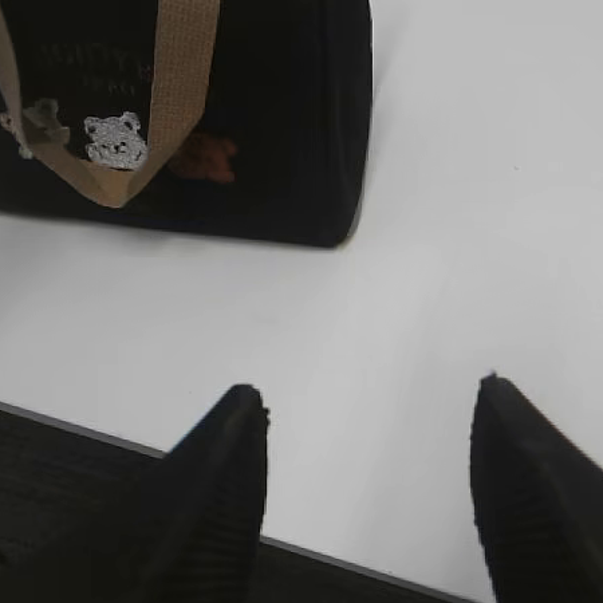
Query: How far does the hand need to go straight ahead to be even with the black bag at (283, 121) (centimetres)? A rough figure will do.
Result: 25 cm
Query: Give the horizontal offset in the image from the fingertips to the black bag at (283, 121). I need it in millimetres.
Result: left 42 mm
